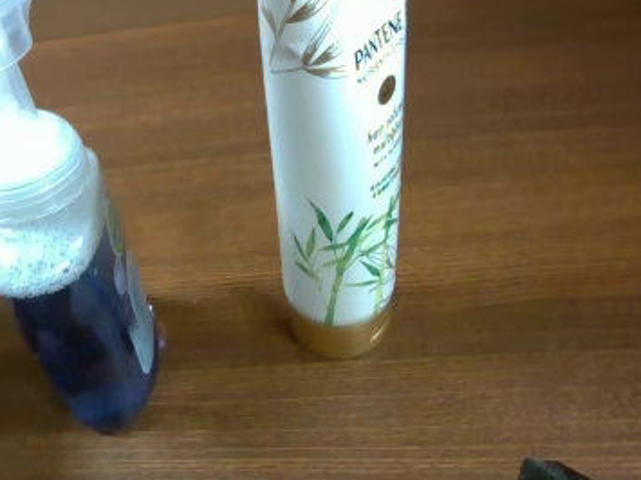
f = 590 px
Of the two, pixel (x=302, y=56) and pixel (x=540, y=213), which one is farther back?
Pixel (x=540, y=213) is further.
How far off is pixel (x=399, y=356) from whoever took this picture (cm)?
Pixel (x=399, y=356) sits about 27.4 centimetres away.
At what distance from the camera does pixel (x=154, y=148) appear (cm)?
40.6 centimetres, roughly.
